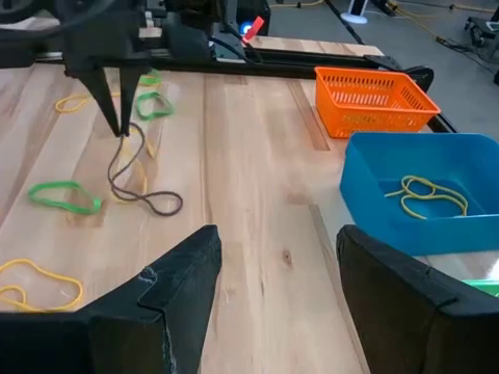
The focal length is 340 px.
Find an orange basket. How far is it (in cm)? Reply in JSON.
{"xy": [389, 97], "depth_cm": 54.0}
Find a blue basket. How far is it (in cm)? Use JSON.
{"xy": [463, 161], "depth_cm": 41.4}
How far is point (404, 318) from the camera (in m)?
0.070
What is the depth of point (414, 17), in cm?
388.6
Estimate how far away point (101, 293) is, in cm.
26.9
